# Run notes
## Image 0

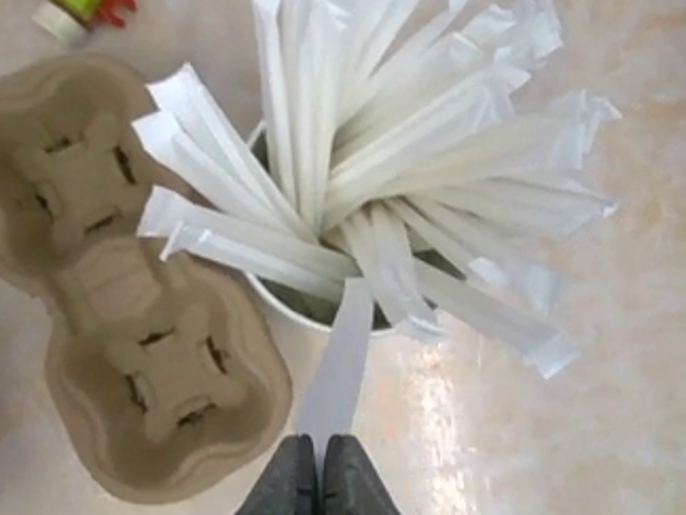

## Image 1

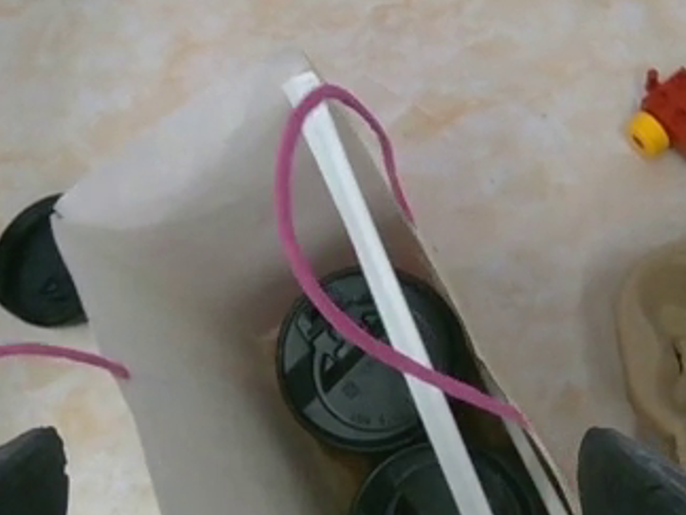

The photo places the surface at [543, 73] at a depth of 60.7 cm.
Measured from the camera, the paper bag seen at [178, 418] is 33.5 cm away.
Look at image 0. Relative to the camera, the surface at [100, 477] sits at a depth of 42.8 cm.
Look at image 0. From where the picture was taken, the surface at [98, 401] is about 43.6 cm away.
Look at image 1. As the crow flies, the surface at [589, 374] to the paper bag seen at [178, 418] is 28.7 cm.
